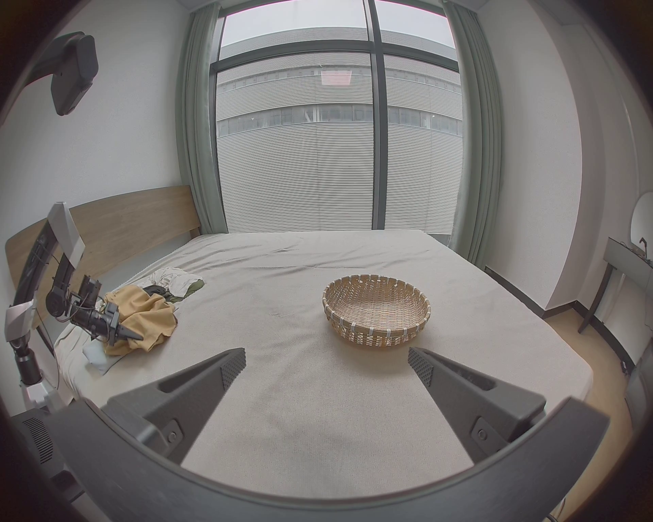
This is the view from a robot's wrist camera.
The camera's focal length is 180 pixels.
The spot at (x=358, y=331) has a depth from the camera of 33.6cm.
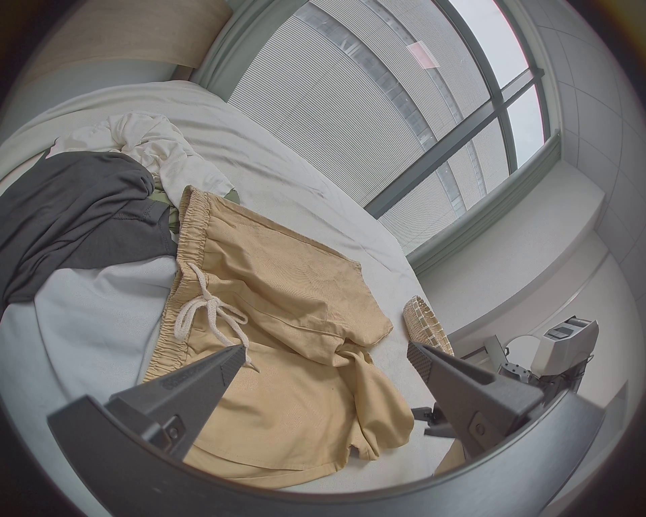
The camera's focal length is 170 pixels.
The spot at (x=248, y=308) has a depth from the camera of 19.5cm.
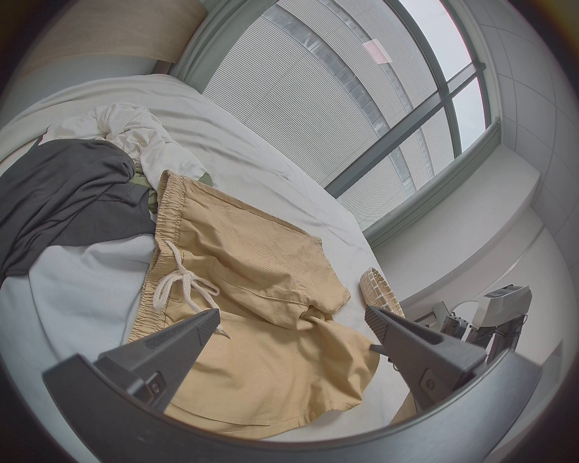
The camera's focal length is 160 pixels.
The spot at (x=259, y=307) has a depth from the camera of 20.9cm.
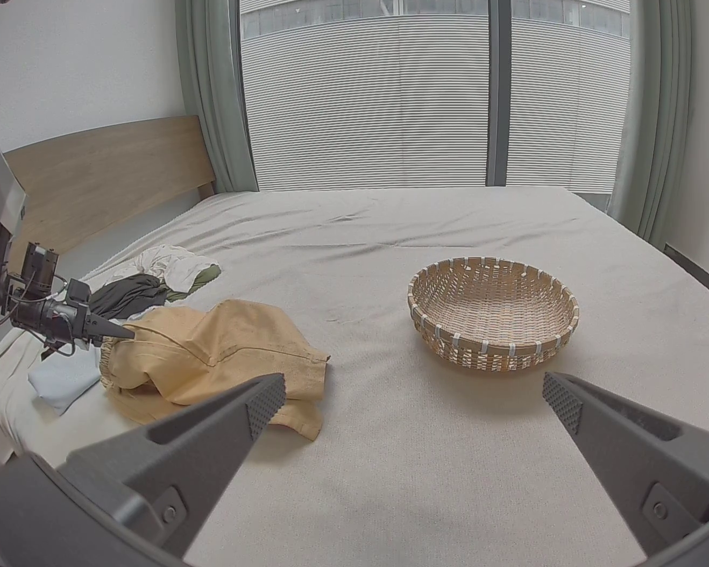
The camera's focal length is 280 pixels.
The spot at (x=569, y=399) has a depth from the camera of 7.3cm.
